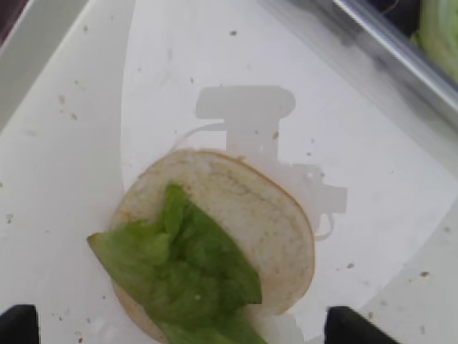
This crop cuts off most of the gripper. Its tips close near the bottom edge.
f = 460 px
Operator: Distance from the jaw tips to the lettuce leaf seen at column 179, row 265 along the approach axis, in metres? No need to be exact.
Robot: About 0.07 metres.
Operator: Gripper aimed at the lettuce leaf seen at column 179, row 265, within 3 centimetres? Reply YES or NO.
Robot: YES.
